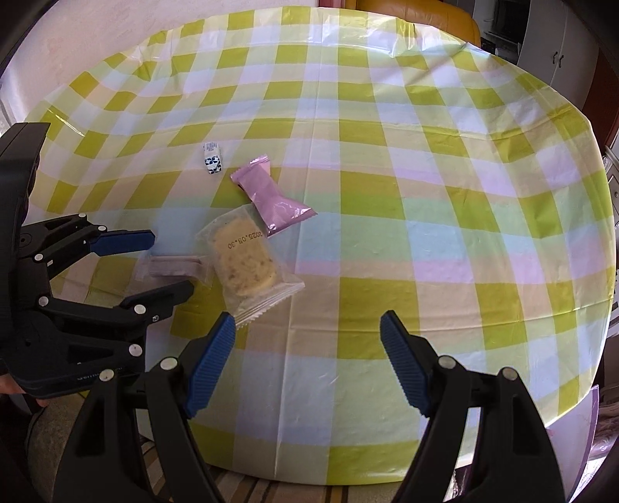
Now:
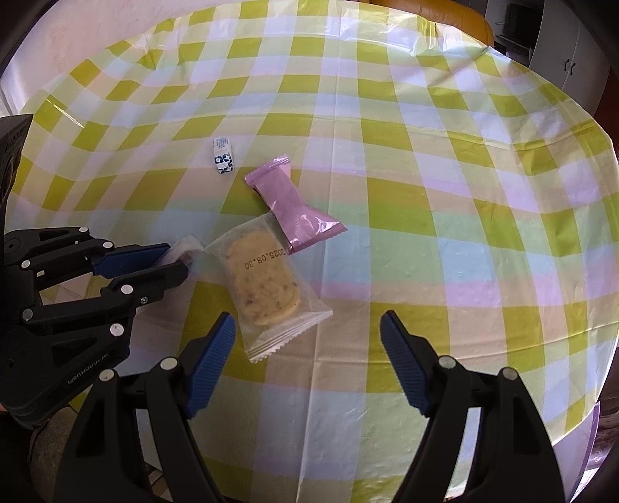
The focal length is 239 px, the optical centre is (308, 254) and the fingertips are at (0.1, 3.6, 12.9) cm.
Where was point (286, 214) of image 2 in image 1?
[264, 204]
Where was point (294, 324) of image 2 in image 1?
[270, 294]
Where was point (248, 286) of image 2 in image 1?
[231, 263]
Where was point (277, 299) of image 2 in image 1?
[255, 272]
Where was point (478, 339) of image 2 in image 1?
[449, 312]
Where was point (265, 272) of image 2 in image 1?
[245, 251]
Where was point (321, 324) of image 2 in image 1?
[295, 296]
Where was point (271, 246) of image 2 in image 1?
[250, 229]
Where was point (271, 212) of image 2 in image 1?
[251, 203]
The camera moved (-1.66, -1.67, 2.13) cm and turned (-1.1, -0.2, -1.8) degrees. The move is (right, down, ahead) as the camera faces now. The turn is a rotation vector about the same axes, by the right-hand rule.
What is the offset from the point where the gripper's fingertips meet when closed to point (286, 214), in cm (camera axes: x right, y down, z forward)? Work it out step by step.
Match in image 1: (264, 204)
Lens distortion: small
With the camera's turn undone = (264, 204) rotated by (1.1, 0.2, 1.8) degrees = (266, 198)
Parallax in x = 266 − 286 = -20 px
Pixels from centre = 266 − 308 = -42 px
Depth = (focal length × move right − pixels from centre × move ahead) / parallax = (239 × (-1.66) − (-42) × 2.13) / (-20) = (-396.74 − (-89.46)) / (-20) = -307.28 / (-20) = 15.4 cm
Right of the camera = (x − centre x) × depth / focal length = (286 − 308) × 15.4 / 239 = -1.4 cm
Down from the camera = (y − centre y) × depth / focal length = (214 − 254) × 15.4 / 239 = -2.6 cm
From the fingertips = (right, down, depth) − fingertips = (-1.4, -2.6, 15.4) − (0.1, 3.6, 12.9) = (-1.5, -6.2, 2.5) cm
Between the fingers? no
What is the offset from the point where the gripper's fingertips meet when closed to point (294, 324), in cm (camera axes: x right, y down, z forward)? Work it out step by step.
Match in image 1: (270, 294)
Lens distortion: small
With the camera's turn undone = (270, 294) rotated by (1.1, 0.2, 1.8) degrees = (270, 288)
Parallax in y = 288 − 324 = -36 px
Pixels from centre = 288 − 254 = 34 px
Depth = (focal length × move down − pixels from centre × move ahead) / parallax = (239 × (-1.67) − 34 × 2.13) / (-36) = (-399.13 − 72.42) / (-36) = -471.55 / (-36) = 13.1 cm
Right of the camera ≈ -0.8 cm
Down from the camera ≈ 4.0 cm
From the fingertips = (right, down, depth) − fingertips = (-0.8, 4.0, 13.1) − (0.1, 3.6, 12.9) = (-0.9, 0.4, 0.2) cm
Between the fingers? yes
